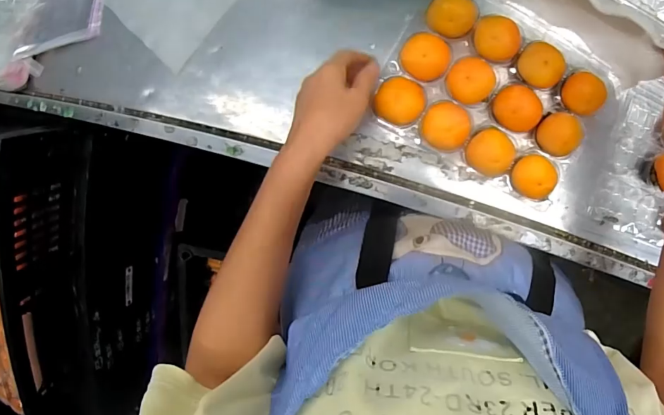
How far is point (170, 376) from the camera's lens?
269mm

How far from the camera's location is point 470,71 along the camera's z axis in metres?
0.397

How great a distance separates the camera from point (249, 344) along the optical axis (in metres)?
0.327

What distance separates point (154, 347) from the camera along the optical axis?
89.3cm

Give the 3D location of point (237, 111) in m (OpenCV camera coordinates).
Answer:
(-0.113, -0.112, 0.493)

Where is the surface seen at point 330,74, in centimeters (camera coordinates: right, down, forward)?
(-0.6, -11.9, 38.0)

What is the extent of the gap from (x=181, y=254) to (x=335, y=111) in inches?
22.90

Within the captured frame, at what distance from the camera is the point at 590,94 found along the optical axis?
14.95 inches

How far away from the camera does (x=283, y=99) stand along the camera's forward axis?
1.586 ft

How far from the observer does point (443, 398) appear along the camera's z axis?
185 millimetres

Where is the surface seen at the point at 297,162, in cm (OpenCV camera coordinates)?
(-2.8, -3.6, 34.9)

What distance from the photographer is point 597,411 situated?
16.7cm

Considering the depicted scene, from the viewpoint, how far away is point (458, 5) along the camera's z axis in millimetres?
388
